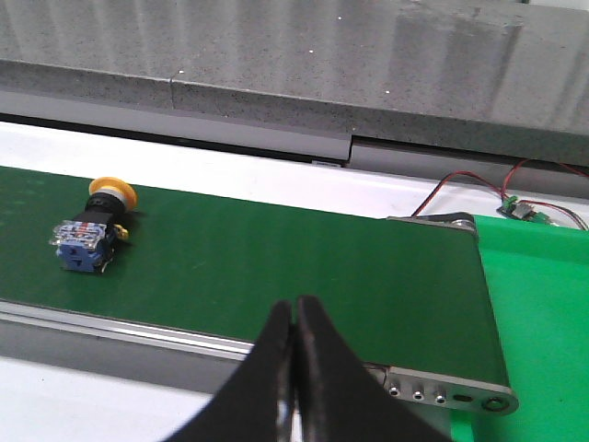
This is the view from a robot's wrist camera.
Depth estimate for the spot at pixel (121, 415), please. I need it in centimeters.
32.5
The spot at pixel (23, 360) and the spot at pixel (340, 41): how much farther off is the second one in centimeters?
35.2
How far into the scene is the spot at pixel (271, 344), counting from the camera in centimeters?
8.8
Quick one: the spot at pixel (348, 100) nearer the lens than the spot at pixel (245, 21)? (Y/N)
Y
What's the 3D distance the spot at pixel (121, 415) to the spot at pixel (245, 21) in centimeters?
63.2
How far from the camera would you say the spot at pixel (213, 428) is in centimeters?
6.3
